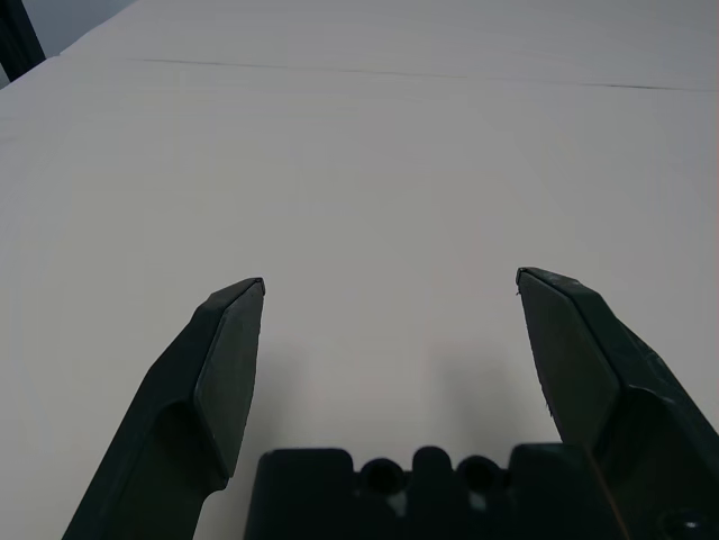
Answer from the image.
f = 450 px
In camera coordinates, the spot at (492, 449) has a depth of sixteen centimetres.
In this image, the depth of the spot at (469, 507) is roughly six centimetres.
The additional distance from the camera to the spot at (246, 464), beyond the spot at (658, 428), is seven centimetres.
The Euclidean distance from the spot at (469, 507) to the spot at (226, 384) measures five centimetres.
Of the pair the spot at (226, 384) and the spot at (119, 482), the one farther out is the spot at (226, 384).
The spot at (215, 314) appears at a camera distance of ten centimetres.
